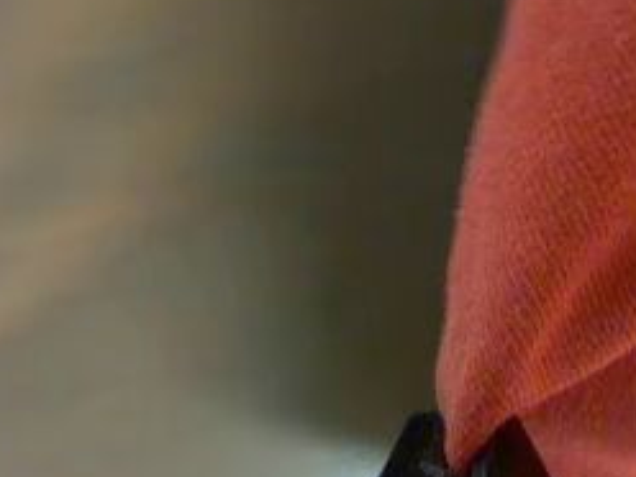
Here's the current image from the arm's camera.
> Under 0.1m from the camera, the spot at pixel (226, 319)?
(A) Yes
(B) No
(B) No
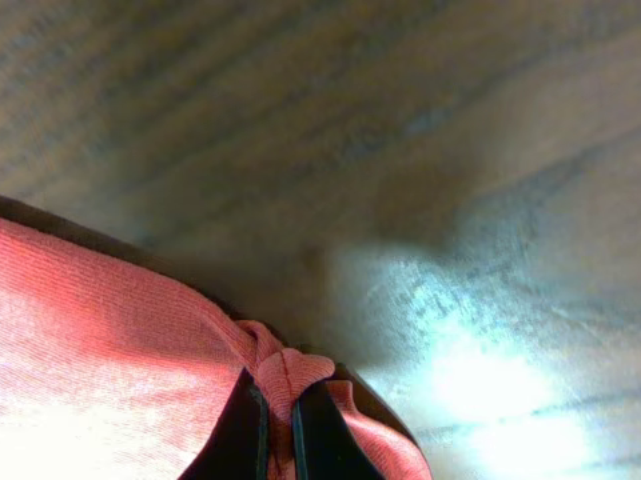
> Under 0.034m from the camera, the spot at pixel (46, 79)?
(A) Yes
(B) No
(B) No
